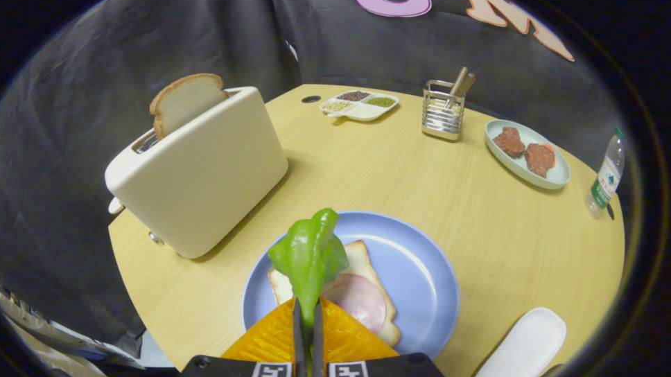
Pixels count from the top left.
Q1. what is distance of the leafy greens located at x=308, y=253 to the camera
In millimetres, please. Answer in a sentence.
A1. Relative to the camera, the leafy greens located at x=308, y=253 sits at a depth of 137 millimeters.

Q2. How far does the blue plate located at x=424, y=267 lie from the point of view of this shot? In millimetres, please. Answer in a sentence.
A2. The distance between the lens and the blue plate located at x=424, y=267 is 208 millimeters.

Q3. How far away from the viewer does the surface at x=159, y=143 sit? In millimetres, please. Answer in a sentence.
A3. Seen from the camera, the surface at x=159, y=143 lies at a depth of 174 millimeters.

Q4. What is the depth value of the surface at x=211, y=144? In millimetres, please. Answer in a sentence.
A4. The estimated depth of the surface at x=211, y=144 from the camera is 214 millimeters.

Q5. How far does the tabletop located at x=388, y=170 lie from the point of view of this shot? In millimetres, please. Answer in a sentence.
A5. The z-distance from the camera to the tabletop located at x=388, y=170 is 348 millimeters.

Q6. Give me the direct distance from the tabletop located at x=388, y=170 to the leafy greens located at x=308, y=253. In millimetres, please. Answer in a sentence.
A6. A string stretched from the tabletop located at x=388, y=170 to the leafy greens located at x=308, y=253 would measure 247 millimeters.

